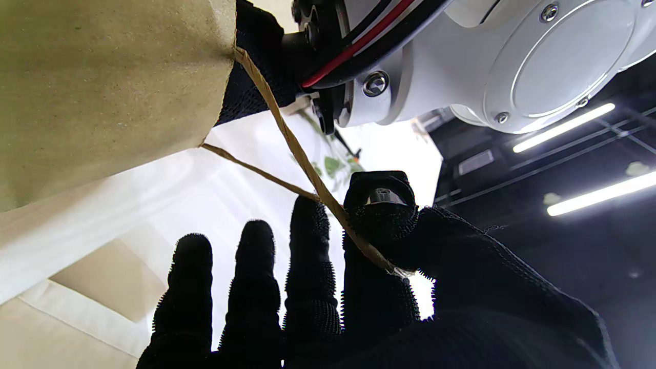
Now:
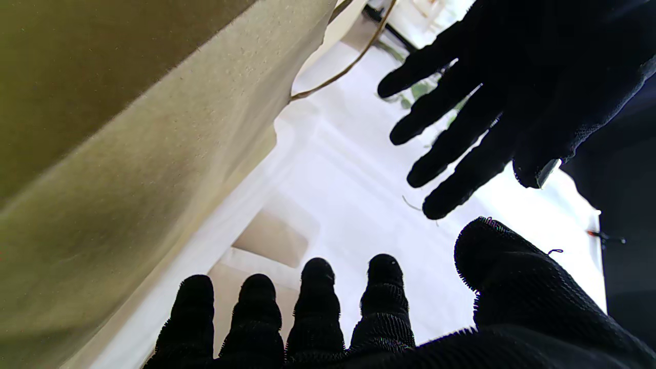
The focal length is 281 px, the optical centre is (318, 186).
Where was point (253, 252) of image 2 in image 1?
[81, 292]
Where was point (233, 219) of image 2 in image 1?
[68, 243]
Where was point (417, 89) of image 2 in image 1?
[330, 161]
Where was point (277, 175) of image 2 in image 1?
[154, 203]
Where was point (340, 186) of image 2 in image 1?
[228, 233]
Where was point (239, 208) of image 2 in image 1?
[83, 231]
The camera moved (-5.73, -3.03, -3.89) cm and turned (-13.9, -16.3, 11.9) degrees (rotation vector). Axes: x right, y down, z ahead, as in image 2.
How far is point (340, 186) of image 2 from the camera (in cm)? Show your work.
Same point in image 1: (228, 233)
Lens distortion: small
With the camera's turn undone = (228, 233) rotated by (13.9, 16.3, -11.9) degrees = (315, 172)
Disparity in x = 315 - 340 = -25 px
Pixels from centre = 315 - 318 = -3 px
Depth = (focal length · move right - pixels from centre · move ahead) / disparity = (281 · (-5.73) - (-3) · (-3.89)) / (-25) = (-1610.13 - 11.67) / (-25) = -1621.8 / (-25) = 64.9 cm
